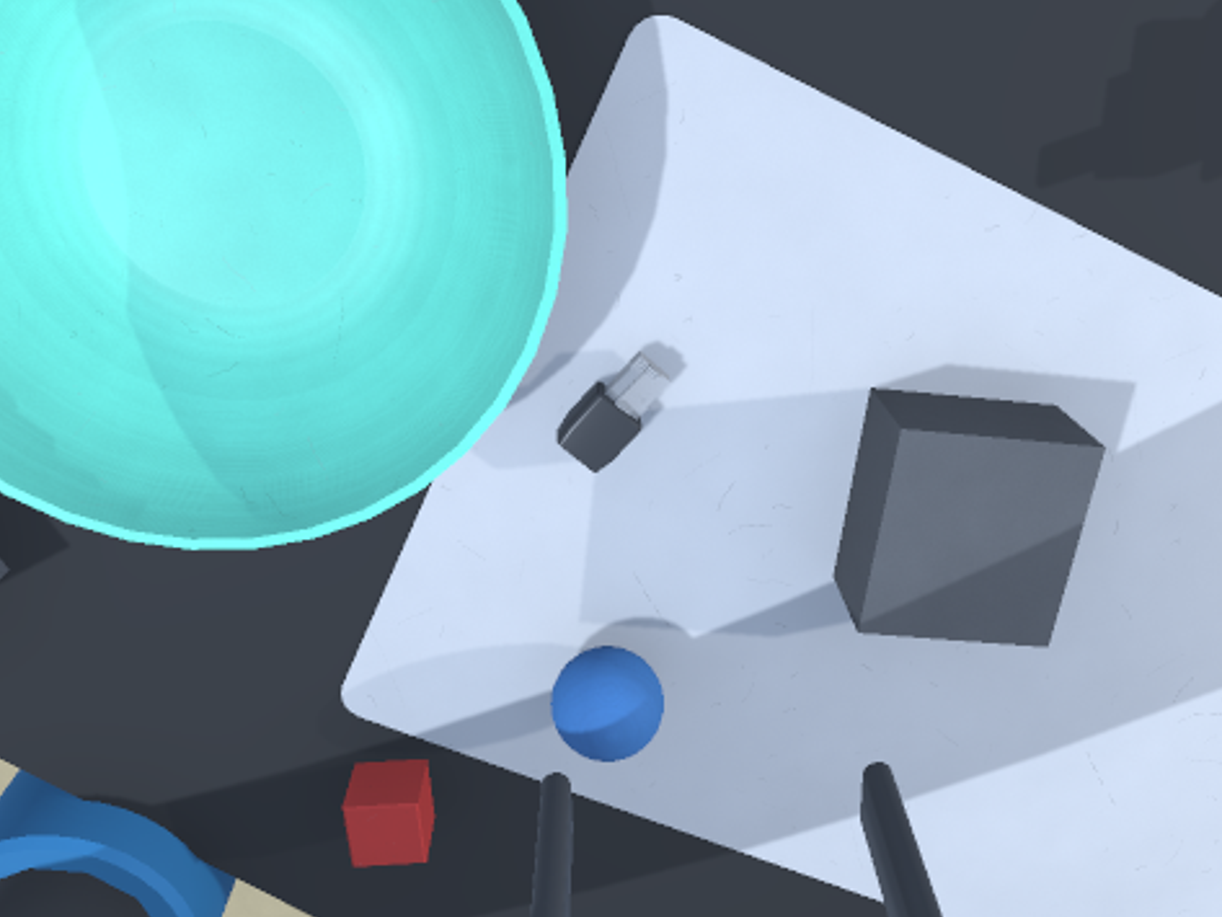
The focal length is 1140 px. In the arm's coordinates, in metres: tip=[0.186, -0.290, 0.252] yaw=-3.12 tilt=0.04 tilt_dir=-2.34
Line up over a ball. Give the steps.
Ball: pixel (608, 703)
Spot straight below the gripper: (638, 339)
Error right in the image: about -0.012 m
Error up in the image: about -0.102 m
Image right, in the arm's axes = (cos(yaw), sin(yaw)) = (cos(-3.12), sin(-3.12)) = (-1.000, -0.022)
Image up, in the arm's axes = (-sin(yaw), cos(yaw)) = (0.022, -1.000)
Move = error right * image right + error up * image up = -0.012 * (-1.000, -0.022) + (-0.102) * (0.022, -1.000) = (0.010, 0.102) m
New position = tip + move = (0.186, -0.290) + (0.010, 0.102) = (0.196, -0.188) m
Length of the move = sqrt(0.010^2 + 0.102^2) = 0.102 m
Already lined up (within 0.02 m)? 0.102 >= 0.02, so no
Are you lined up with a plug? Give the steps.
Plug: pixel (611, 414)
Spot straight below the gripper: (638, 339)
Error right in the image: about -0.008 m
Error up in the image: about -0.018 m
Image right, in the arm's axes = (cos(yaw), sin(yaw)) = (cos(-3.12), sin(-3.12)) = (-1.000, -0.022)
Image up, in the arm's axes = (-sin(yaw), cos(yaw)) = (0.022, -1.000)
Move = error right * image right + error up * image up = -0.008 * (-1.000, -0.022) + (-0.018) * (0.022, -1.000) = (0.008, 0.018) m
New position = tip + move = (0.186, -0.290) + (0.008, 0.018) = (0.194, -0.272) m
Length of the move = sqrt(0.008^2 + 0.018^2) = 0.01970 m
Lined up (within 0.02 m)? 0.01970 < 0.02, so yes
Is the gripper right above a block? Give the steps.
Block: pixel (964, 517)
Spot straight below the gripper: (638, 339)
Error right in the image: about 0.088 m
Error up in the image: about -0.044 m
Image right, in the arm's axes = (cos(yaw), sin(yaw)) = (cos(-3.12), sin(-3.12)) = (-1.000, -0.022)
Image up, in the arm's axes = (-sin(yaw), cos(yaw)) = (0.022, -1.000)
Move = error right * image right + error up * image up = 0.088 * (-1.000, -0.022) + (-0.044) * (0.022, -1.000) = (-0.089, 0.042) m
New position = tip + move = (0.186, -0.290) + (-0.089, 0.042) = (0.097, -0.248) m
Length of the move = sqrt((-0.089)^2 + 0.042^2) = 0.098 m
Lined up (within 0.02 m)? 0.098 >= 0.02, so no
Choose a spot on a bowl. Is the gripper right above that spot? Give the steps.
Bowl: pixel (176, 176)
Spot straight below the gripper: (638, 339)
Error right in the image: about -0.122 m
Error up in the image: about 0.051 m
Image right, in the arm's axes = (cos(yaw), sin(yaw)) = (cos(-3.12), sin(-3.12)) = (-1.000, -0.022)
Image up, in the arm's axes = (-sin(yaw), cos(yaw)) = (0.022, -1.000)
Move = error right * image right + error up * image up = -0.122 * (-1.000, -0.022) + 0.051 * (0.022, -1.000) = (0.123, -0.048) m
New position = tip + move = (0.186, -0.290) + (0.123, -0.048) = (0.309, -0.338) m
Length of the move = sqrt(0.123^2 + (-0.048)^2) = 0.132 m
Lined up (within 0.02 m)? 0.132 >= 0.02, so no
